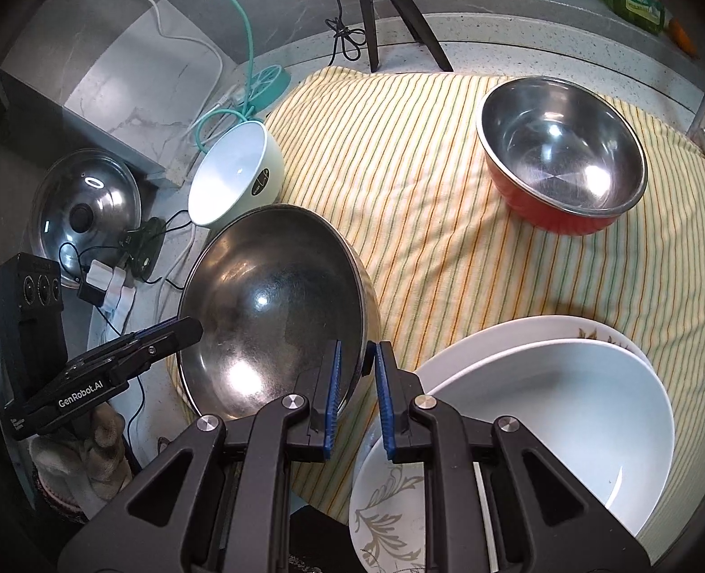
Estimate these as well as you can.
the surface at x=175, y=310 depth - 347 mm
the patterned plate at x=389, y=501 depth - 117 mm
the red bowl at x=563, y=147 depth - 130 mm
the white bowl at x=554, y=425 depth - 116 mm
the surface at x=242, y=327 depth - 185 mm
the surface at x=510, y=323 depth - 124 mm
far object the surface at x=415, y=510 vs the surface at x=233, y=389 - the surface at x=233, y=389
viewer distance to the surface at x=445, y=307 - 168 mm
